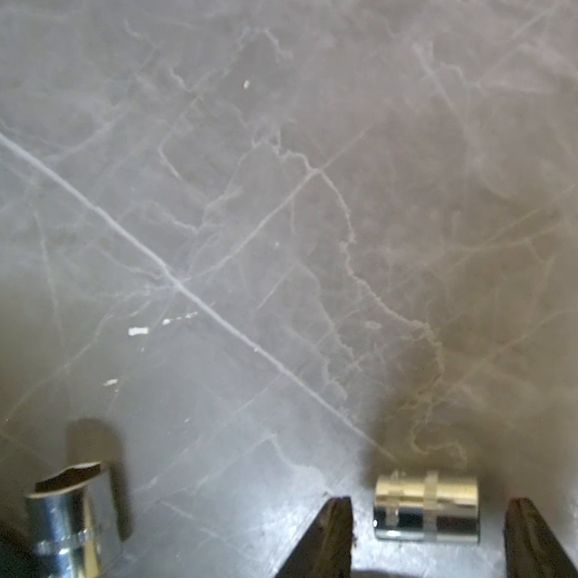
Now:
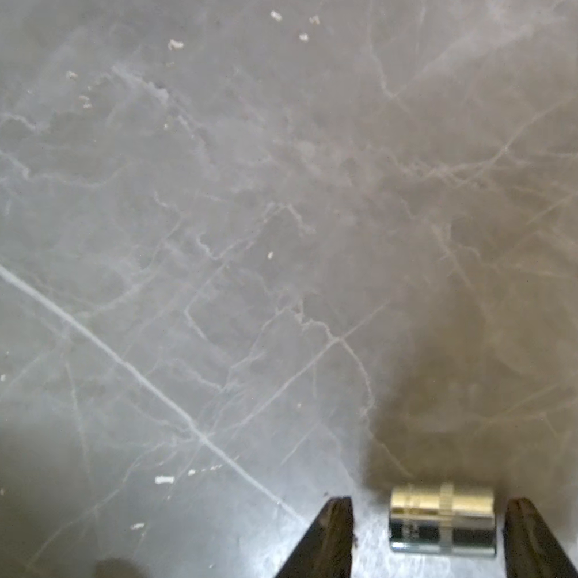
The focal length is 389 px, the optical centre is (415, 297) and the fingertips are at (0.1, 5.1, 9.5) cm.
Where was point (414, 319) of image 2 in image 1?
[395, 145]
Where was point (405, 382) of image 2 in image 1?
[385, 213]
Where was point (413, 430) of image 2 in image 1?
[394, 264]
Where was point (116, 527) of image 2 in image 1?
[88, 385]
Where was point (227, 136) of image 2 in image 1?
out of view
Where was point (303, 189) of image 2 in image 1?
[280, 11]
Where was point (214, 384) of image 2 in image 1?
[189, 226]
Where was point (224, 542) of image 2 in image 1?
[200, 394]
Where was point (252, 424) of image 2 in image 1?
[228, 266]
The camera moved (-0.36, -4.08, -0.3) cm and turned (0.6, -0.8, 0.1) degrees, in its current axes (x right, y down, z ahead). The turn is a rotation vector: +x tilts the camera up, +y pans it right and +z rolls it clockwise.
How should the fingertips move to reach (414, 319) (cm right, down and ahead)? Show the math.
In image 1: (395, 145)
Lens distortion: small
Without the rotation = (395, 145) rotated by (-0.6, 0.8, -0.1) degrees = (400, 150)
Disparity in y = 150 − 319 = -169 px
Pixels from centre = 150 − 297 = -147 px
Depth = (focal length × move down − pixels from centre × move ahead) ÷ disparity = (389 × (-4.08) − (-147) × (-0.3)) ÷ (-169) = (-1587.12 − 44.1) ÷ (-169) = -1631.22 ÷ (-169) = 9.7 cm
Right of the camera = (x − centre x) × depth ÷ focal length = (414 − 415) × 9.7 ÷ 389 = 0.0 cm
Down from the camera = (y − centre y) × depth ÷ focal length = (319 − 297) × 9.7 ÷ 389 = 0.5 cm
From the fingertips = (right, down, depth) − fingertips = (0.0, 0.5, 9.7) − (0.1, 5.1, 9.5) = (-0.1, -4.6, 0.2) cm
Between the fingers? no
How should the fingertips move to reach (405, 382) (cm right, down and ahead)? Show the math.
In image 1: (385, 213)
Lens distortion: small
Without the rotation = (385, 213) rotated by (-0.6, 0.8, -0.1) degrees = (390, 217)
Disparity in y = 217 − 382 = -165 px
Pixels from centre = 217 − 297 = -80 px
Depth = (focal length × move down − pixels from centre × move ahead) ÷ disparity = (389 × (-4.08) − (-80) × (-0.3)) ÷ (-165) = (-1587.12 − 24) ÷ (-165) = -1611.12 ÷ (-165) = 9.8 cm
Right of the camera = (x − centre x) × depth ÷ focal length = (405 − 415) × 9.8 ÷ 389 = -0.3 cm
Down from the camera = (y − centre y) × depth ÷ focal length = (382 − 297) × 9.8 ÷ 389 = 2.1 cm
From the fingertips = (right, down, depth) − fingertips = (-0.3, 2.1, 9.8) − (0.1, 5.1, 9.5) = (-0.4, -3.0, 0.3) cm
Between the fingers? no
